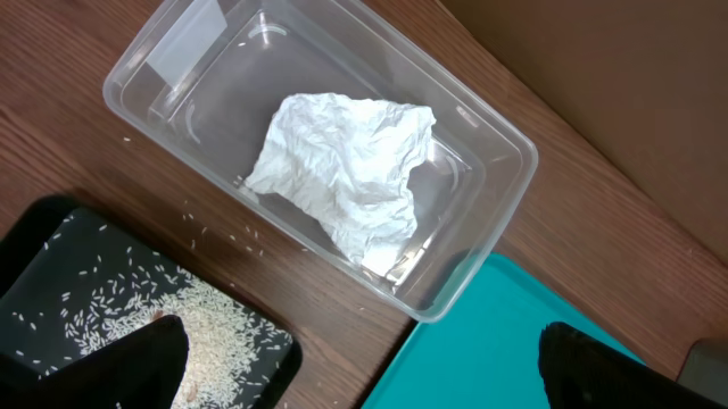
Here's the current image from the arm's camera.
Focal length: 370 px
[INFO] the teal tray @ column 463, row 365 up/down from approach axis (gripper frame): Down 27.2 centimeters.
[INFO] the teal tray @ column 463, row 365 forward separation from the jaw tips along the tool axis: 22.2 centimeters.
[INFO] L/R of the teal tray @ column 463, row 365 w.r.t. gripper: Right.
